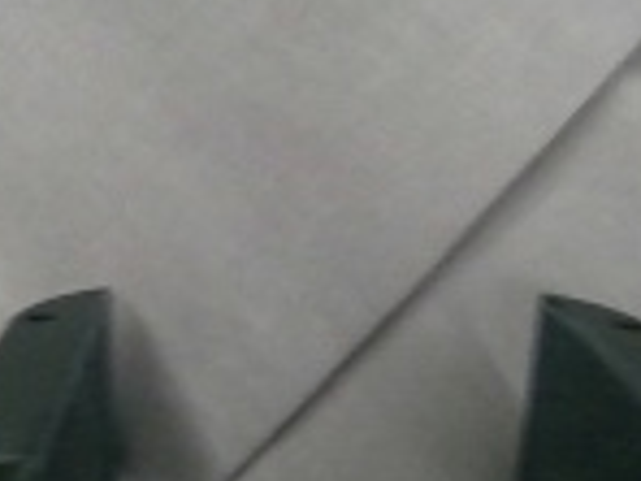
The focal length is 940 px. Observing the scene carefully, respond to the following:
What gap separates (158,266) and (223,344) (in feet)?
0.04

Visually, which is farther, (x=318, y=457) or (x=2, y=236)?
(x=2, y=236)

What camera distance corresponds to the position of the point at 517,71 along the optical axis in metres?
0.14

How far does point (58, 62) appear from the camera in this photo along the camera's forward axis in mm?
157

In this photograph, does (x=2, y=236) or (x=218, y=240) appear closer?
(x=218, y=240)

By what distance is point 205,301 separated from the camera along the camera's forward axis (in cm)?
10.5

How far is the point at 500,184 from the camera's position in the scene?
11.7 cm

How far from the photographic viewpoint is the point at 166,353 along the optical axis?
0.336ft

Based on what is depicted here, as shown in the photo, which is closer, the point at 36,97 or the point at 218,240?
the point at 218,240

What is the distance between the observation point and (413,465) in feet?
0.32

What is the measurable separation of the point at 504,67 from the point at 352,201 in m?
0.04

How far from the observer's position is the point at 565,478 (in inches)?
3.41

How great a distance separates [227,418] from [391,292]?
2.3 cm

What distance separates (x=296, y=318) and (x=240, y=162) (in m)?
0.03

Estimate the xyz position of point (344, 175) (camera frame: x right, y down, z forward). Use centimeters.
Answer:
(0.3, -0.9, 12.8)

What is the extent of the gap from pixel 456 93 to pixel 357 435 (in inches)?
2.22

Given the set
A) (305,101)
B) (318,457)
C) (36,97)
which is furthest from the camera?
(36,97)

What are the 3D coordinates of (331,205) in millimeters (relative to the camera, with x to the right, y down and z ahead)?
(1, -4, 118)

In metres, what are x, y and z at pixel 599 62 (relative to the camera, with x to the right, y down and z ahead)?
(0.038, -0.024, 0.137)

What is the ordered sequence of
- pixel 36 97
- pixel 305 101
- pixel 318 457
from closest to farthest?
pixel 318 457 → pixel 305 101 → pixel 36 97

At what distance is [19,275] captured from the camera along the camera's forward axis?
0.14m

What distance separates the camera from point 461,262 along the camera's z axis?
0.11 meters

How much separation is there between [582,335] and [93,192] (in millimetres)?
88
